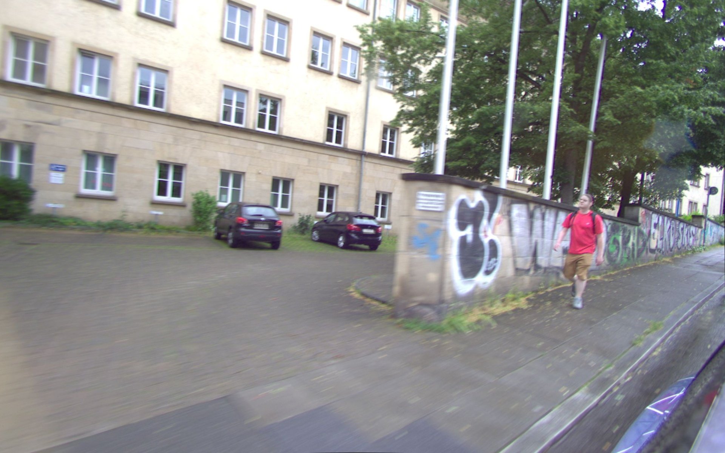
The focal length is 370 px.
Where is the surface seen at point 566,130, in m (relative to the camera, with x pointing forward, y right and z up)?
(9.63, 5.37, 2.28)

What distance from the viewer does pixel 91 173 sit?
15997 millimetres

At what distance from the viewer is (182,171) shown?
1716 cm

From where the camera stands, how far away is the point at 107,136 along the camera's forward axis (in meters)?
15.5

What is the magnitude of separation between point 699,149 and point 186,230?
19343 millimetres

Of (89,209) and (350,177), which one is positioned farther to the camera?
(350,177)

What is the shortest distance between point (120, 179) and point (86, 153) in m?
1.56

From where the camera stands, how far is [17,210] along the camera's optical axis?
44.2ft

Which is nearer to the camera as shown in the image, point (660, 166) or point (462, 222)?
point (462, 222)

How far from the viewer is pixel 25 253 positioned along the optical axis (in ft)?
27.7

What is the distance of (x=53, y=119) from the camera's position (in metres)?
14.6

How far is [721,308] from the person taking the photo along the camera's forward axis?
6527mm

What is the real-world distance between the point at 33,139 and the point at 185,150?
534cm

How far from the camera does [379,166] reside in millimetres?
22266

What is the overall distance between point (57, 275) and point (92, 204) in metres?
10.7

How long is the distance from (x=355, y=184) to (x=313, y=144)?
3.27m

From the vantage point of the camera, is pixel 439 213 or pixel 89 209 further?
pixel 89 209

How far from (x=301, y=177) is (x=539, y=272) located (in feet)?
48.9

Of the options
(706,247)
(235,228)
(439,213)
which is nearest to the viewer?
(439,213)

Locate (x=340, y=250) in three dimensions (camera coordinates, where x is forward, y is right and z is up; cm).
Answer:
(1490, -68, -108)

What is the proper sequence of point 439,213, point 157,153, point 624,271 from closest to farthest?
1. point 439,213
2. point 624,271
3. point 157,153

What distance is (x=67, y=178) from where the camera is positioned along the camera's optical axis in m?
14.9

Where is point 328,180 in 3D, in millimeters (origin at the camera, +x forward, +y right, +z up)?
(20652, -1591, 2230)
